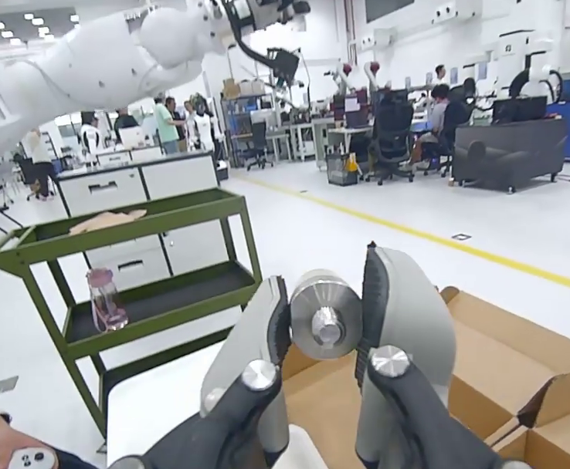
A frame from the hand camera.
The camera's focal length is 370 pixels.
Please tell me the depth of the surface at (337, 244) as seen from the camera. about 270.1 cm
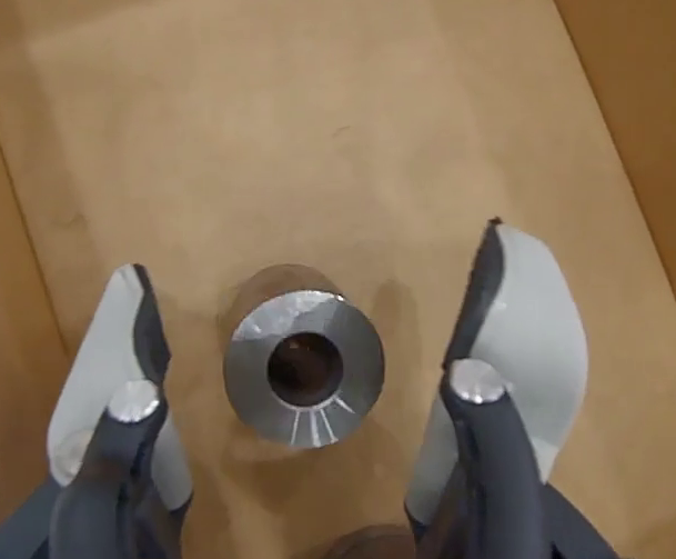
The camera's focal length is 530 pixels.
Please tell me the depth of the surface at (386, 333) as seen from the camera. about 17.4 cm
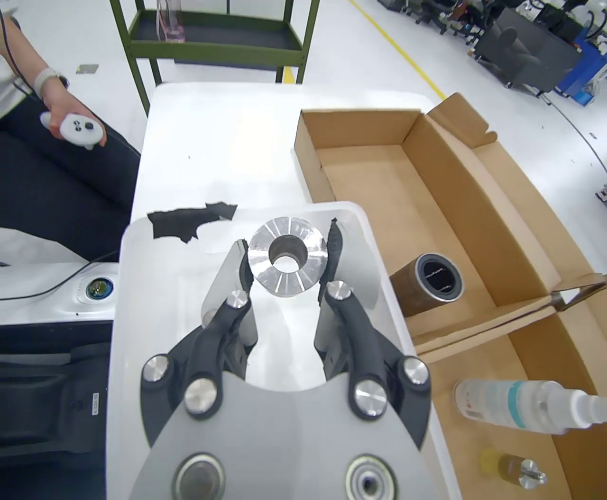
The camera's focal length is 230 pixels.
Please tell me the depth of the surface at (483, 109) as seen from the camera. about 180.1 cm
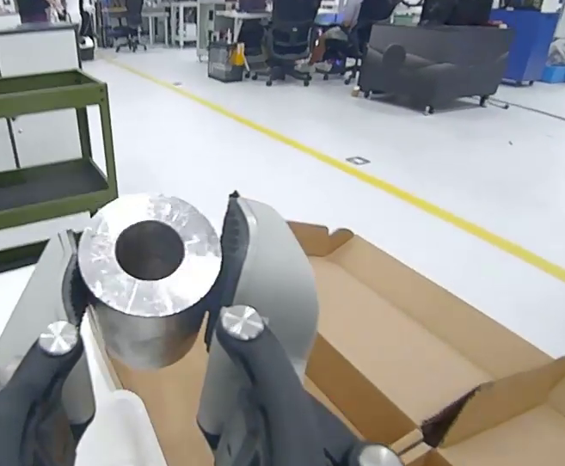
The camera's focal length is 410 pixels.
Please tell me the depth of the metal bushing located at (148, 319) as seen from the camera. about 9.8 cm
